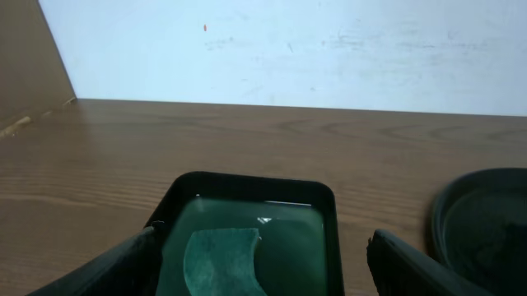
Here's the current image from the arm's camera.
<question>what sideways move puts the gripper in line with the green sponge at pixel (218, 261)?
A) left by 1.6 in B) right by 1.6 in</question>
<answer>A) left by 1.6 in</answer>
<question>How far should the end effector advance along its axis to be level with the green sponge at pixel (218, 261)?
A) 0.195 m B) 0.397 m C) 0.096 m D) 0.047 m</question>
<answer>C) 0.096 m</answer>
